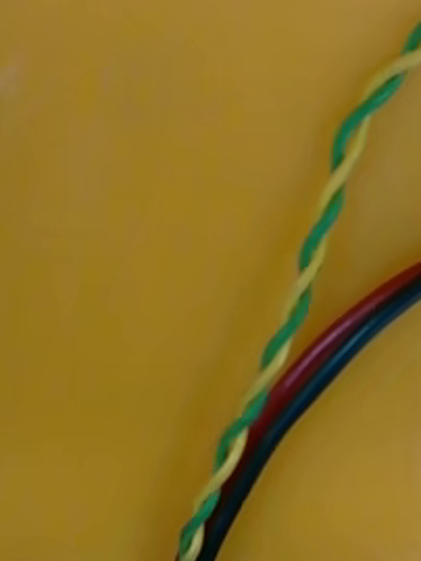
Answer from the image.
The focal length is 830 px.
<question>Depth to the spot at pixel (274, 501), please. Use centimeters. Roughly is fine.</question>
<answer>8 centimeters, roughly.</answer>
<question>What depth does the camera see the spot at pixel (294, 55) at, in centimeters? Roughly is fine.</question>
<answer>Depth: 7 centimeters.</answer>
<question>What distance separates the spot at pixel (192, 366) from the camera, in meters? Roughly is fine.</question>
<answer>Roughly 0.08 meters.</answer>
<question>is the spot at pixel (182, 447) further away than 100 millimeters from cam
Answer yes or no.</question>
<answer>No.</answer>
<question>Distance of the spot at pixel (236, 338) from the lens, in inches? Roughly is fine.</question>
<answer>Roughly 3 inches from the viewpoint.</answer>
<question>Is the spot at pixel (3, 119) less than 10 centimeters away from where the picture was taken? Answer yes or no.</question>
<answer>Yes.</answer>
